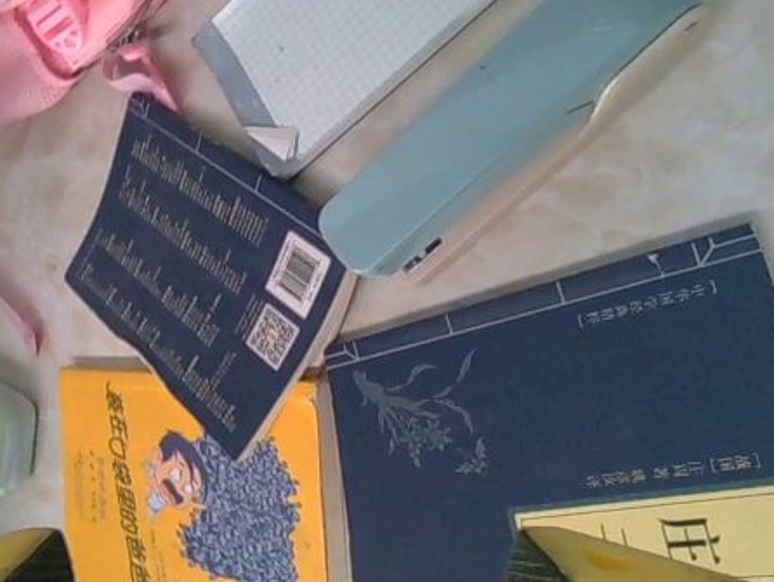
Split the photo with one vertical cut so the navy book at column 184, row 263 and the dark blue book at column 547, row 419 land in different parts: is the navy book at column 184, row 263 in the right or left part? left
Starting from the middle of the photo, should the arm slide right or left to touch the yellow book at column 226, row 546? left
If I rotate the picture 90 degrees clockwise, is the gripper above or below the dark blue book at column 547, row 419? above
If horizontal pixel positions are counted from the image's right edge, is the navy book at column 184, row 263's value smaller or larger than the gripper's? larger
